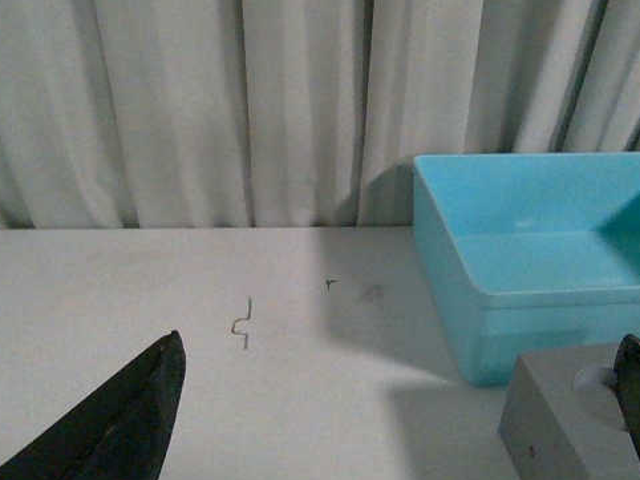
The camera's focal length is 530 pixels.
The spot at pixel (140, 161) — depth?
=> 56.5 centimetres.
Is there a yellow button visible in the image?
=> No, there is not.
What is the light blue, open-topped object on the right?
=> A plastic bin
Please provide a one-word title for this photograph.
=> Tabletop
